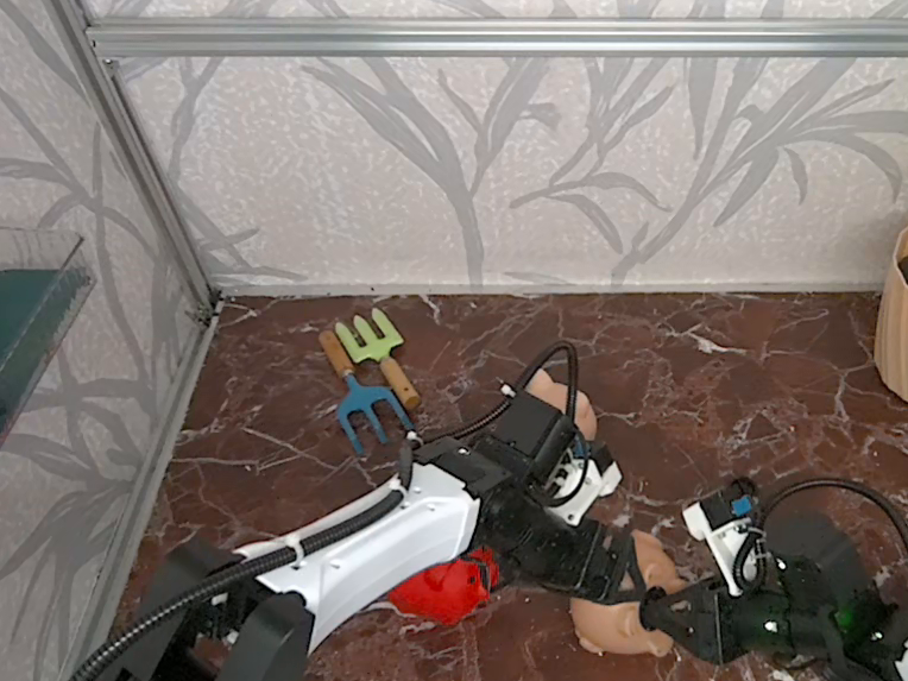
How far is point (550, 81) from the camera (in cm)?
102.9
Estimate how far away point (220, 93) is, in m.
1.031
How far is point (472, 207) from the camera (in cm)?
117.3
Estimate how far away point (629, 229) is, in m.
1.199
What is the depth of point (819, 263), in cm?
125.0
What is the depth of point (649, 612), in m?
0.833
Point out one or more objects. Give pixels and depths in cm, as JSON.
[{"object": "aluminium frame crossbar", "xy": [118, 42], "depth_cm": 94.9}, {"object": "green toy garden rake", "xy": [380, 347], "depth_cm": 115.5}, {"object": "blue toy garden fork", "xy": [355, 398], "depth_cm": 110.0}]
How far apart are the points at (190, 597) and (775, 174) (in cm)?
89.6
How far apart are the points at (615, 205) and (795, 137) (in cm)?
24.6
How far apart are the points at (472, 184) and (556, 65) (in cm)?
20.5
